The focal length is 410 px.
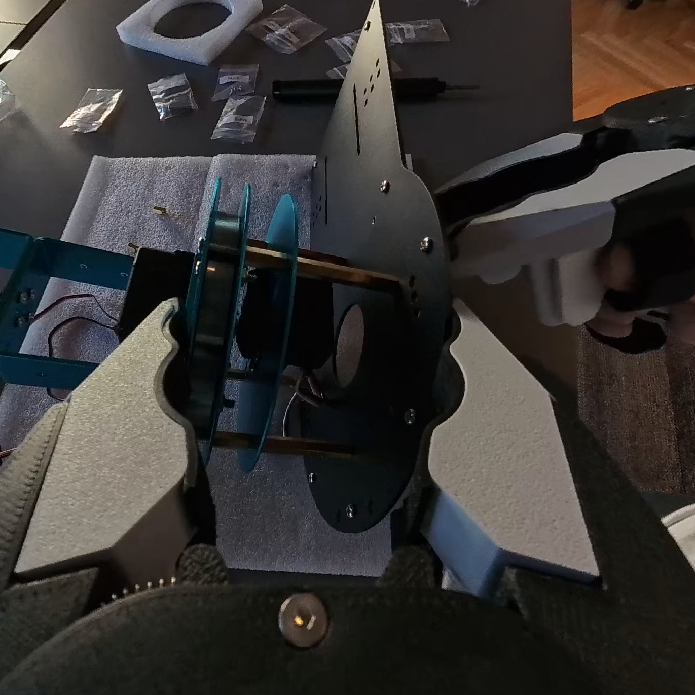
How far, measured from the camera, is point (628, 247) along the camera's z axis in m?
0.164

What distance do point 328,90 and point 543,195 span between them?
29.9 centimetres

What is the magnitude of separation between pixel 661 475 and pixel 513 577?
1.552 meters

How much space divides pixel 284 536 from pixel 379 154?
0.662 feet

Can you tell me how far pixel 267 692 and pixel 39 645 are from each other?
0.099ft

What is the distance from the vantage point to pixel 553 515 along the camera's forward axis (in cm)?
7.0

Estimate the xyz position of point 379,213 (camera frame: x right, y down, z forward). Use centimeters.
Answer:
(1.2, -5.7, 17.4)

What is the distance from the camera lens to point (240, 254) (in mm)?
124

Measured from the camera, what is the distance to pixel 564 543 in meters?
0.066

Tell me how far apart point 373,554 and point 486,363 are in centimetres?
16.4

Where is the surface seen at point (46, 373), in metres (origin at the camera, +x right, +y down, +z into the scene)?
(-0.113, 0.010, 0.143)

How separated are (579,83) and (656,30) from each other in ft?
2.088

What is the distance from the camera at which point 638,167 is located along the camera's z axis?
15.1 centimetres

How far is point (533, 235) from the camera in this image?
0.145 metres

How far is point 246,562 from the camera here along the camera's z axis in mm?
221

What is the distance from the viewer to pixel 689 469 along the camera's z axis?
4.260ft

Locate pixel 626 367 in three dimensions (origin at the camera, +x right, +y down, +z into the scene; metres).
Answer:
(0.902, 0.062, 1.424)

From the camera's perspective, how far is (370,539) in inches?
8.96
